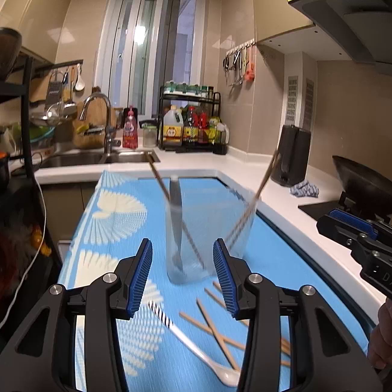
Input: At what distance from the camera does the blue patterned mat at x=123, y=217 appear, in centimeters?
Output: ~45.9cm
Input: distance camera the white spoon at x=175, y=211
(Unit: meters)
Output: ~0.241m
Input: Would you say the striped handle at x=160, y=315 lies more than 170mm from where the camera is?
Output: yep
